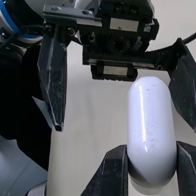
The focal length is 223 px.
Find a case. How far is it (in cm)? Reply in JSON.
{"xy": [148, 128], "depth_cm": 9.0}
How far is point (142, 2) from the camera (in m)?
0.14
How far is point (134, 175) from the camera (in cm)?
8.8
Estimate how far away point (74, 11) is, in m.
0.14
